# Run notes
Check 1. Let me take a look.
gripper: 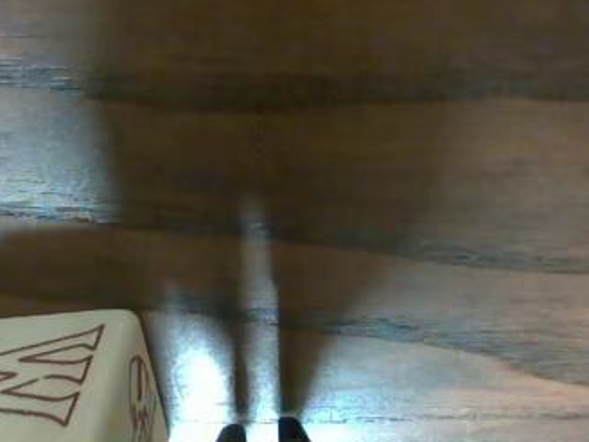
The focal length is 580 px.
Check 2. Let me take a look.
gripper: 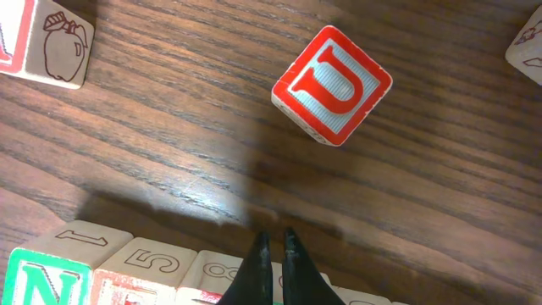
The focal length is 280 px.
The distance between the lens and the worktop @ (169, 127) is 12.3 centimeters.
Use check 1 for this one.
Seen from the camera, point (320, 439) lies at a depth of 10.1 centimeters.
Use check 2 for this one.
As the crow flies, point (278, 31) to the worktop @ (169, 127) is 6.4 centimeters.
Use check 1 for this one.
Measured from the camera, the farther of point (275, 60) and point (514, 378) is point (514, 378).
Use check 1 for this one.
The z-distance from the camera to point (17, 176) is 7.8 centimeters.
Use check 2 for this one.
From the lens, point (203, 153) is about 12.3 centimeters away.
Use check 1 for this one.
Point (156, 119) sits 7.6 centimeters from the camera.
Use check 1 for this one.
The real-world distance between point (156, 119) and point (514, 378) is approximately 7.0 centimeters.
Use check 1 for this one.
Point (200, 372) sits 9.4 centimeters from the camera.
